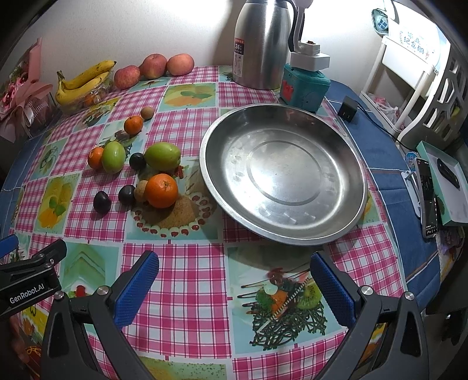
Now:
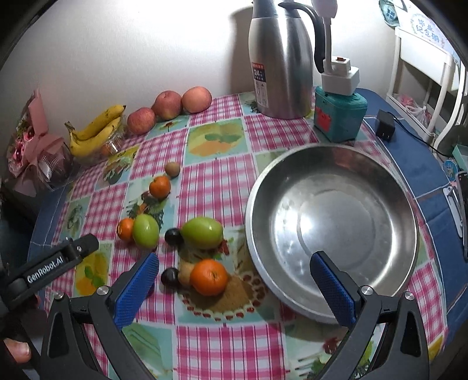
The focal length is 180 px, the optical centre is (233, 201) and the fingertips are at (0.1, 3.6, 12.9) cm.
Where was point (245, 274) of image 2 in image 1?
[195, 194]
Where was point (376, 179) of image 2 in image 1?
[328, 141]
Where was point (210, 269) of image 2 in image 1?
[164, 180]
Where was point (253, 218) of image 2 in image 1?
[207, 148]
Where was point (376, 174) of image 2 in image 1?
[328, 136]
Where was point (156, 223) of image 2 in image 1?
[124, 151]
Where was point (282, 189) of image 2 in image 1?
[238, 133]
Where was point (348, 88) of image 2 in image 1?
[312, 65]
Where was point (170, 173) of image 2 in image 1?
[144, 115]
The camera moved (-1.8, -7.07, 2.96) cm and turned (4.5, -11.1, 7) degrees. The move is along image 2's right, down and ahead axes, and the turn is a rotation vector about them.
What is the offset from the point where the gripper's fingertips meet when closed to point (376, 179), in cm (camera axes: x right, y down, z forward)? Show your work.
Match in image 1: (328, 141)
Lens distortion: too large to triangulate
Estimated depth ≈ 20.0 cm
Right of the camera ≈ 21.1 cm
Down from the camera ≈ -3.1 cm
From the fingertips = (right, down, depth) - fingertips = (21.1, -3.1, 20.0) - (0.1, 3.6, 12.9) = (21.0, -6.7, 7.1) cm
If I closed now, would that point be between the fingertips? no
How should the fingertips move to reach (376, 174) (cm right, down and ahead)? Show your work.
Match in image 1: (328, 136)
Lens distortion: too large to triangulate
Estimated depth ≈ 20.0 cm
Right of the camera ≈ 21.0 cm
Down from the camera ≈ -4.0 cm
From the fingertips = (right, down, depth) - fingertips = (21.0, -4.0, 20.0) - (0.1, 3.6, 12.9) = (20.9, -7.6, 7.1) cm
If I closed now, would that point be between the fingertips? no
